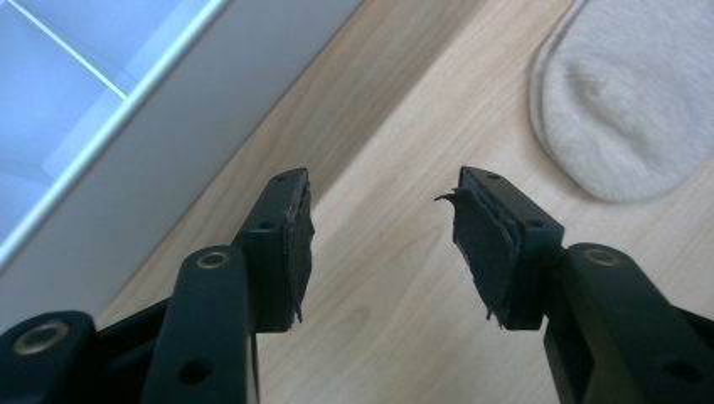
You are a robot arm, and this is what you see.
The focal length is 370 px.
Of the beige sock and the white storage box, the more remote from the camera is the beige sock.
